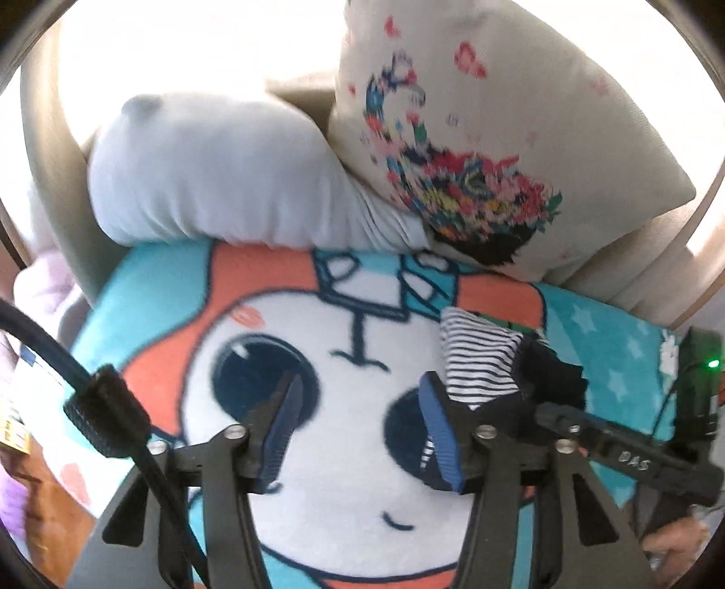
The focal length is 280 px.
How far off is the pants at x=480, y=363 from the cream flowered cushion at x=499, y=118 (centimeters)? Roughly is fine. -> That's roughly 18 centimeters.
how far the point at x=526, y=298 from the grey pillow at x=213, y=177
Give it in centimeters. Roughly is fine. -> Looks like 38 centimeters.
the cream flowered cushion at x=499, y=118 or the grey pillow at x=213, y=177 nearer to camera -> The cream flowered cushion is closest.
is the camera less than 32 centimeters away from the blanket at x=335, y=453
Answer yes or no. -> Yes
